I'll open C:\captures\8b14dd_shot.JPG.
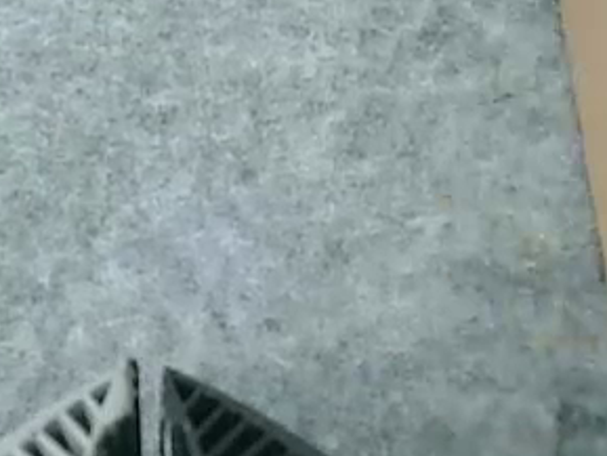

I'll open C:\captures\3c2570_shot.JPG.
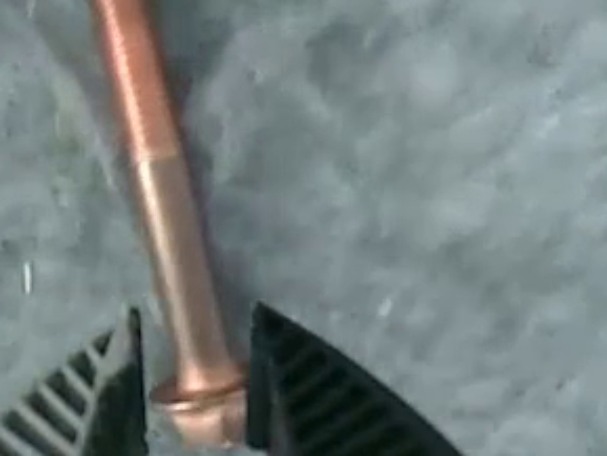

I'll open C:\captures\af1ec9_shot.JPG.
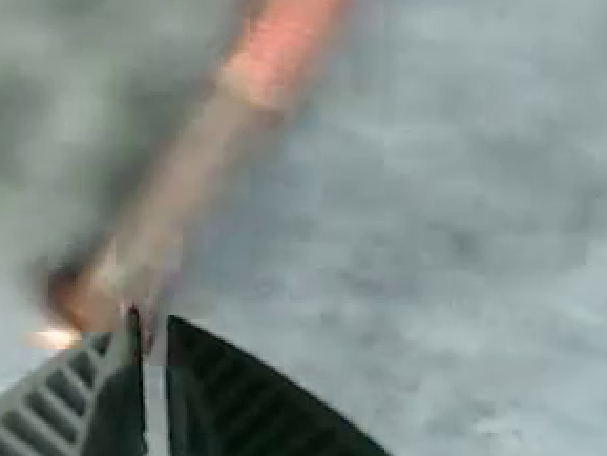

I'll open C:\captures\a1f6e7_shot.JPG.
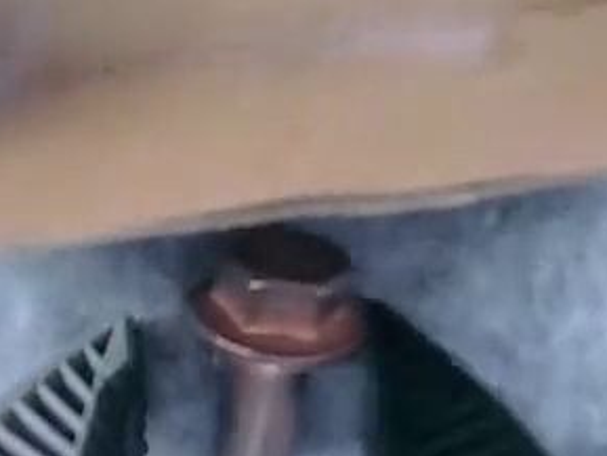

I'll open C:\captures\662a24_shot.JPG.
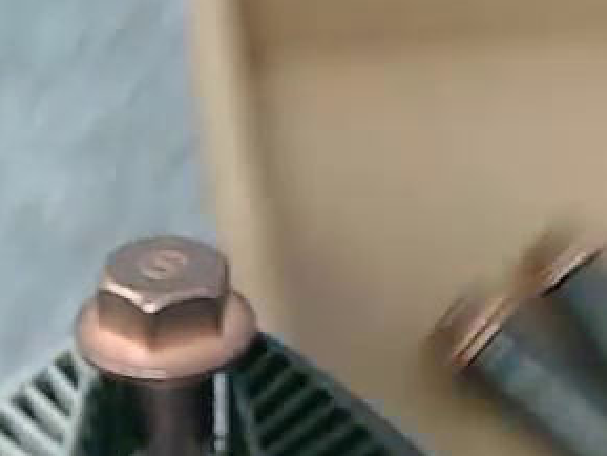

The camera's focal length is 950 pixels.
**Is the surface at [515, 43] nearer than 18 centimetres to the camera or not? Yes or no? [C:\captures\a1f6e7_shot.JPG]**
yes

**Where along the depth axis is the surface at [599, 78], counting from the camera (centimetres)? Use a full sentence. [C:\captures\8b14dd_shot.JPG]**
The distance from the camera to the surface at [599, 78] comes out to 19.7 centimetres.

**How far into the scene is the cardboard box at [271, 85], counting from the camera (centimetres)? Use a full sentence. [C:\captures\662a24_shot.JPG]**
The photo places the cardboard box at [271, 85] at a depth of 25.6 centimetres.

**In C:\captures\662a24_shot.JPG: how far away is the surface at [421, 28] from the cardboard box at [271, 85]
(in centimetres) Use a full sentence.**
The direct distance between the cardboard box at [271, 85] and the surface at [421, 28] works out to 4.4 centimetres.

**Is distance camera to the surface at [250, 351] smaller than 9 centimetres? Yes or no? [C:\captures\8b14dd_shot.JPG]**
no

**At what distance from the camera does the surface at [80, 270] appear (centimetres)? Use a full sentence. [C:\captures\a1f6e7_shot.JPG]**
The distance from the camera to the surface at [80, 270] comes out to 11.3 centimetres.

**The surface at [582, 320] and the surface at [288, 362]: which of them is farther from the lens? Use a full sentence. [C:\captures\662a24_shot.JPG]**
For the surface at [582, 320] versus the surface at [288, 362], the deeper object is the surface at [582, 320].

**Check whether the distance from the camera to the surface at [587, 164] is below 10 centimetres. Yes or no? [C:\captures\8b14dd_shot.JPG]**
no

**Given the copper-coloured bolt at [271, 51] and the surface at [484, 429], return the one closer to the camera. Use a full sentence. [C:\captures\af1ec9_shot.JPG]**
Of the surface at [484, 429] and the copper-coloured bolt at [271, 51], the one nearer the lens is the copper-coloured bolt at [271, 51].

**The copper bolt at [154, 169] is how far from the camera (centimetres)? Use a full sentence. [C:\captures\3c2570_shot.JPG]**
The camera sees the copper bolt at [154, 169] at a depth of 14.5 centimetres.

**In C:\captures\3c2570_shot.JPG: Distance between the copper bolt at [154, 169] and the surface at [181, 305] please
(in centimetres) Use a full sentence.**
The vector from the copper bolt at [154, 169] to the surface at [181, 305] has a length of 2.2 centimetres.

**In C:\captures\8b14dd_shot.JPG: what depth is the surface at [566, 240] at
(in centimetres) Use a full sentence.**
The surface at [566, 240] lies at roughly 19.4 centimetres from the camera.

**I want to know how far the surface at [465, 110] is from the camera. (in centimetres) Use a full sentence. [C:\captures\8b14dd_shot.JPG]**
The distance between the lens and the surface at [465, 110] is 20.6 centimetres.

